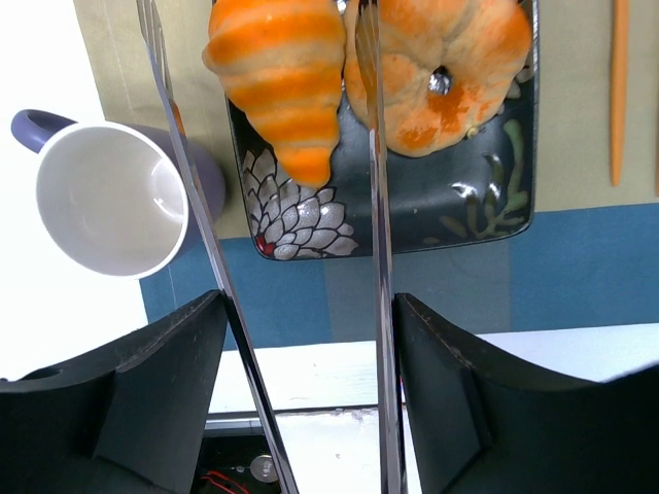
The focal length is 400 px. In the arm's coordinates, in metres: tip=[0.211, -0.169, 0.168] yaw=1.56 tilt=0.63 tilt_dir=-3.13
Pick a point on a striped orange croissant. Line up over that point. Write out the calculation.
Striped orange croissant: pixel (280, 77)
Spot straight below the gripper: (322, 227)
Offset right in the image ≈ -0.021 m
Offset up in the image ≈ 0.091 m
Image right, in the arm's axes = (cos(yaw), sin(yaw)) = (cos(1.56), sin(1.56)) = (0.011, 1.000)
Image up, in the arm's axes = (-sin(yaw), cos(yaw)) = (-1.000, 0.011)
Move = offset right · image right + offset up · image up = -0.021 · (0.011, 1.000) + 0.091 · (-1.000, 0.011) = (-0.091, -0.020) m
New position = tip + move = (0.211, -0.169) + (-0.091, -0.020) = (0.120, -0.189) m
Distance to move = √((-0.091)² + (-0.020)²) = 0.093 m
Lined up already (within 0.02 m)? 0.093 ≥ 0.02, so no
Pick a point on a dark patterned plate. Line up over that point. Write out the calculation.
Dark patterned plate: pixel (412, 206)
Spot straight below the gripper: (322, 227)
Offset right in the image ≈ 0.062 m
Offset up in the image ≈ 0.016 m
Image right, in the arm's axes = (cos(yaw), sin(yaw)) = (cos(1.56), sin(1.56)) = (0.011, 1.000)
Image up, in the arm's axes = (-sin(yaw), cos(yaw)) = (-1.000, 0.011)
Move = offset right · image right + offset up · image up = 0.062 · (0.011, 1.000) + 0.016 · (-1.000, 0.011) = (-0.015, 0.062) m
New position = tip + move = (0.211, -0.169) + (-0.015, 0.062) = (0.196, -0.107) m
Distance to move = √((-0.015)² + 0.062²) = 0.064 m
Lined up already (within 0.02 m)? 0.064 ≥ 0.02, so no
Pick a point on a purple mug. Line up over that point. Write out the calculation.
Purple mug: pixel (103, 196)
Spot straight below the gripper: (322, 227)
Offset right in the image ≈ -0.132 m
Offset up in the image ≈ 0.027 m
Image right, in the arm's axes = (cos(yaw), sin(yaw)) = (cos(1.56), sin(1.56)) = (0.011, 1.000)
Image up, in the arm's axes = (-sin(yaw), cos(yaw)) = (-1.000, 0.011)
Move = offset right · image right + offset up · image up = -0.132 · (0.011, 1.000) + 0.027 · (-1.000, 0.011) = (-0.028, -0.132) m
New position = tip + move = (0.211, -0.169) + (-0.028, -0.132) = (0.183, -0.301) m
Distance to move = √((-0.028)² + (-0.132)²) = 0.135 m
Lined up already (within 0.02 m)? 0.135 ≥ 0.02, so no
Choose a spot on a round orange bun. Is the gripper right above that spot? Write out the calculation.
Round orange bun: pixel (453, 62)
Spot straight below the gripper: (322, 227)
Offset right in the image ≈ 0.078 m
Offset up in the image ≈ 0.104 m
Image right, in the arm's axes = (cos(yaw), sin(yaw)) = (cos(1.56), sin(1.56)) = (0.011, 1.000)
Image up, in the arm's axes = (-sin(yaw), cos(yaw)) = (-1.000, 0.011)
Move = offset right · image right + offset up · image up = 0.078 · (0.011, 1.000) + 0.104 · (-1.000, 0.011) = (-0.103, 0.079) m
New position = tip + move = (0.211, -0.169) + (-0.103, 0.079) = (0.108, -0.090) m
Distance to move = √((-0.103)² + 0.079²) = 0.130 m
Lined up (within 0.02 m)? 0.130 ≥ 0.02, so no
